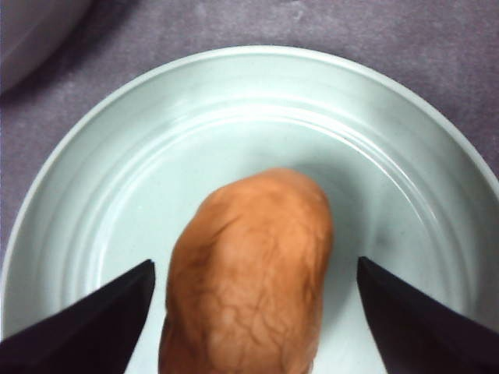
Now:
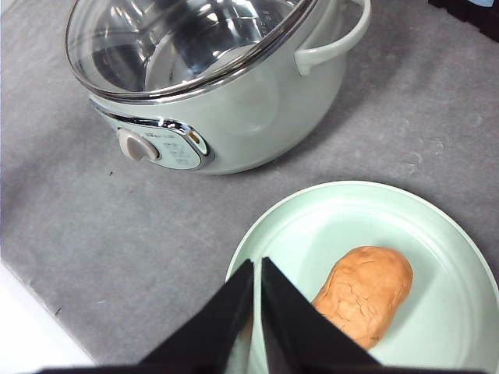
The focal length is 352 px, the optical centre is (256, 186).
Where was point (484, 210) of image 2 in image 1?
[434, 51]
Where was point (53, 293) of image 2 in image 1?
out of view
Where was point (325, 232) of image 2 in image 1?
[175, 171]
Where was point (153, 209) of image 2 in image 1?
out of view
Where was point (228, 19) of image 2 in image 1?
out of view
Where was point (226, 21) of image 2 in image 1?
out of view
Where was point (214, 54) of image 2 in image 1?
out of view
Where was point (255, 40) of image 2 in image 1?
out of view
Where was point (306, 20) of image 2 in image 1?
out of view
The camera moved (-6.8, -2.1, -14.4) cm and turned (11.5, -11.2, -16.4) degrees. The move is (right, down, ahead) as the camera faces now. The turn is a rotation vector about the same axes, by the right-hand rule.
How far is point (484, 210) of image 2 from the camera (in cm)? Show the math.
In image 1: (434, 51)
Lens distortion: small
Without the rotation = (434, 51) rotated by (-11.5, 11.2, 16.4) degrees = (545, 184)
Disparity in x = 545 - 484 = 61 px
Pixels from centre = 545 - 256 = 289 px
Depth = (focal length × move right - pixels from centre × move ahead) / disparity = (352 × (-6.8) - 289 × (-14.4)) / 61 = (-2393.6 - (-4161.6)) / 61 = 1768 / 61 = 29.0 cm
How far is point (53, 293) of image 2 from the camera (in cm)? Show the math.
In image 1: out of view, so can't triangulate
Depth by eye ≈ 37.2 cm
